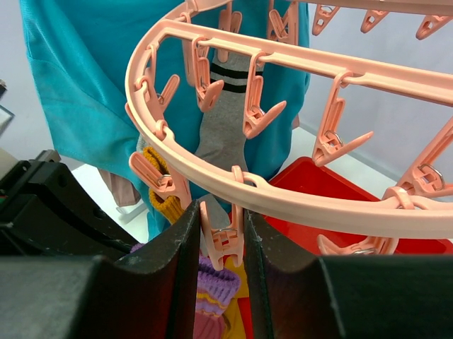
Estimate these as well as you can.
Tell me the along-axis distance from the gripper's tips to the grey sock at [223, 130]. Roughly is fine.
0.23m forward.

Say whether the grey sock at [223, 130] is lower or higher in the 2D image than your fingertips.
Higher.

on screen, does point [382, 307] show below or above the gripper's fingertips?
Below.

